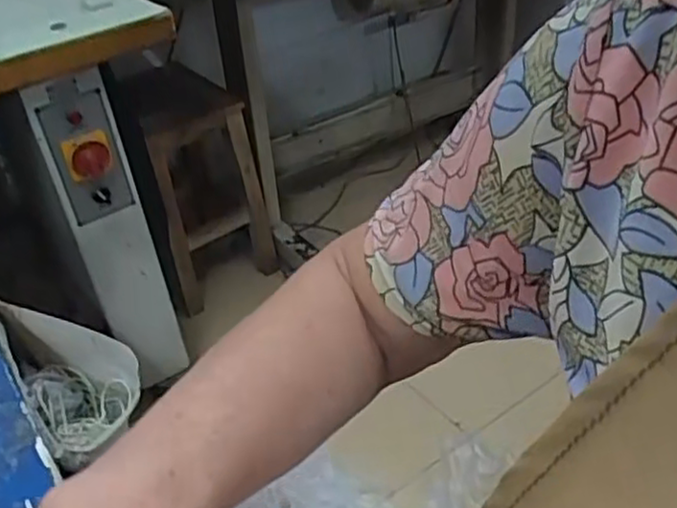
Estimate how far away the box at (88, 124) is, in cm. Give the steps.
Edges: (64, 94), (109, 214)
Real span ~ 19.4 cm
Span in the image = sqrt((109 - 64)**2 + (214 - 94)**2) = 128 px
Focal length ~ 710 px
Depth = focal length * real span / span in the image = 710 * 19.4 / 128 = 107.6 cm
